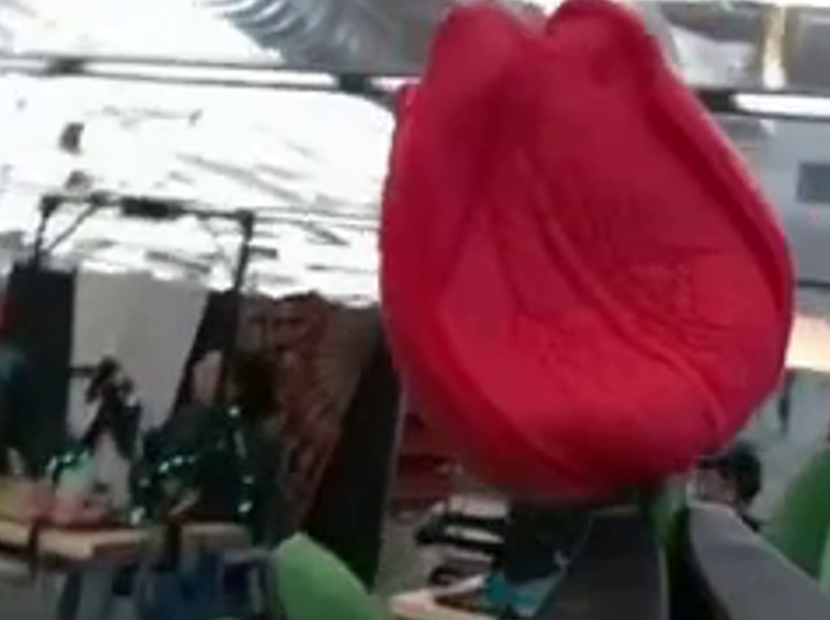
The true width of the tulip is 39 millimeters.
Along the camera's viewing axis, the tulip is 105 millimeters out.
